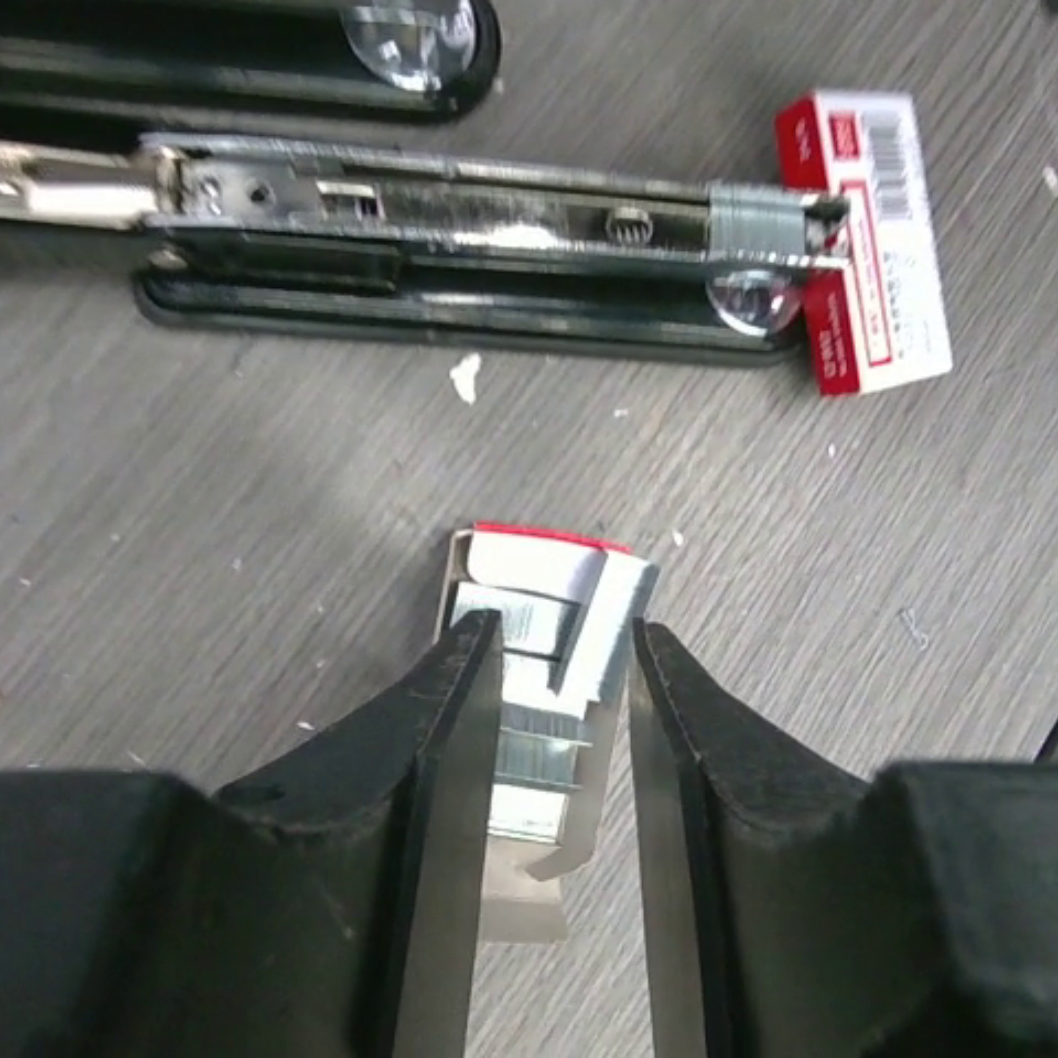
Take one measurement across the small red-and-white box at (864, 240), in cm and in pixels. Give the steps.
True size ≈ 6.8 cm
Opposite edges: (840, 93), (888, 387)
Size in pixels = √((888 − 840)² + (387 − 93)²) = 298 px
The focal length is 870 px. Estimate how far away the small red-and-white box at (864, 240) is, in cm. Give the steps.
Distance = focal length × true size ÷ size in pixels = 870 × 6.8 ÷ 298 = 19.9 cm
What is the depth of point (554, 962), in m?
0.199
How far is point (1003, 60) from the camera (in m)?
0.243
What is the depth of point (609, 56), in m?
0.205
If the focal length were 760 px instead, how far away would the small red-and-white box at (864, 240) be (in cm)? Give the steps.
Distance = focal length × true size ÷ size in pixels = 760 × 6.8 ÷ 298 = 17.3 cm
